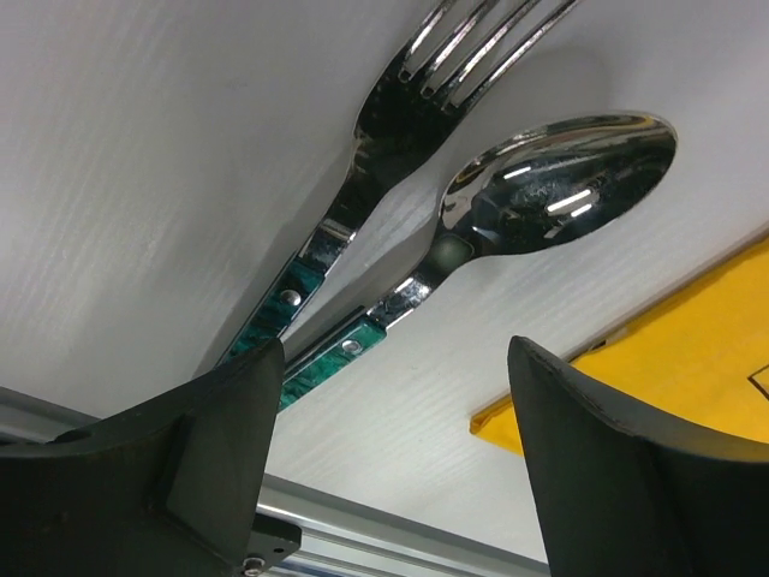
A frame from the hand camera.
- If the photo were mistakenly rotated 180 degrees and then flipped top-to-bottom, which side of centre would the yellow cloth at 692,357 be on, right or left?
= left
- A gripper sweeps horizontally across the image from the right edge to the left edge. Which does it pass first, the fork at 410,114 or the spoon at 565,177?
= the spoon
- Suppose the frame gets spun around a half turn. Would the spoon at 565,177 then be to the left or right of the fork at 410,114?
= left
